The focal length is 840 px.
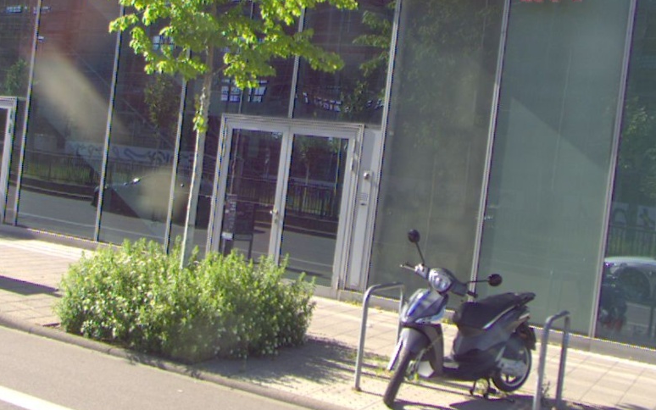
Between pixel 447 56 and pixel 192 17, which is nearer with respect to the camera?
pixel 192 17

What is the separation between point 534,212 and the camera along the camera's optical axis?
10.7m

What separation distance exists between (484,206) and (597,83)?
1.97 meters

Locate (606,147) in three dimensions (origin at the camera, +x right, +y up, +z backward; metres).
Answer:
(3.32, 0.66, -10.36)

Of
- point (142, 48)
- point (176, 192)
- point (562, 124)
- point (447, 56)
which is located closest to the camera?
point (142, 48)

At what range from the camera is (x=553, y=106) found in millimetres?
10672

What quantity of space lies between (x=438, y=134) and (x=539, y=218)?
5.71 ft

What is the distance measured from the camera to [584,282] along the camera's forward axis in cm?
1041

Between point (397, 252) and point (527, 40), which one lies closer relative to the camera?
point (527, 40)

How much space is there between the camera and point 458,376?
7.05 metres

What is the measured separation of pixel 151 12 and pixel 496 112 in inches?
191

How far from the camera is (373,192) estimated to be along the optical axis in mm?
11664

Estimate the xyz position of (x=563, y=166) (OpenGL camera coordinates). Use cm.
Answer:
(286, 46, -1057)

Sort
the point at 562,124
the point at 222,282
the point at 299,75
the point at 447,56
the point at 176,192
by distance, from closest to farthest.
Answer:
the point at 222,282 < the point at 562,124 < the point at 447,56 < the point at 299,75 < the point at 176,192

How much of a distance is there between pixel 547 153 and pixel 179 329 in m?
5.42

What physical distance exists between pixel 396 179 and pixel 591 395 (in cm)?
445

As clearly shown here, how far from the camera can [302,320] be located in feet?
28.7

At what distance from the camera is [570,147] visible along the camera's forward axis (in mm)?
10516

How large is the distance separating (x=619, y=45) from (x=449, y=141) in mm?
2370

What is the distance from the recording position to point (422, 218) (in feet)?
37.8

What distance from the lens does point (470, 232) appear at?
11162 millimetres

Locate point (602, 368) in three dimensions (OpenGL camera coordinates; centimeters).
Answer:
(297, -172, -943)

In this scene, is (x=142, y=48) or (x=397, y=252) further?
(x=397, y=252)
